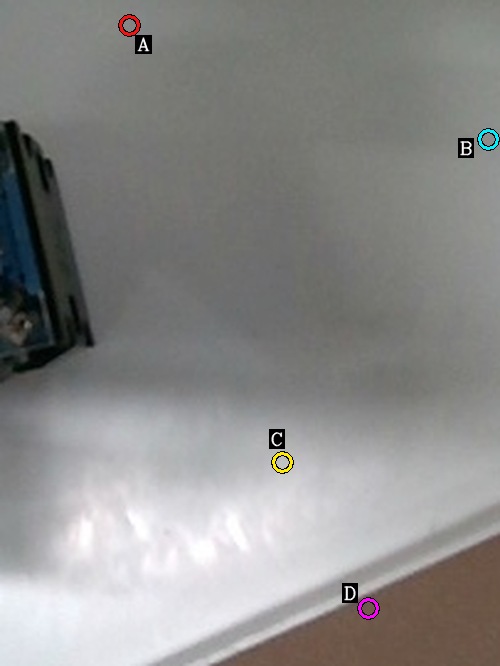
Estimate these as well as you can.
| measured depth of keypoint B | 15.6 cm. |
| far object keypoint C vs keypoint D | Keypoint D. |
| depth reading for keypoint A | 15.8 cm. |
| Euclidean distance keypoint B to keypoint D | 12.6 cm. |
